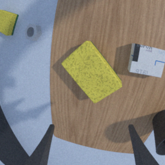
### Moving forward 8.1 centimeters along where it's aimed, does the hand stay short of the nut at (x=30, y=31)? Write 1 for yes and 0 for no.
1

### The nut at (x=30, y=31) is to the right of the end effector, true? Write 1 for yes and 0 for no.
0

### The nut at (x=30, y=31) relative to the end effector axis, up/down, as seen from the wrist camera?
9.3 centimeters up

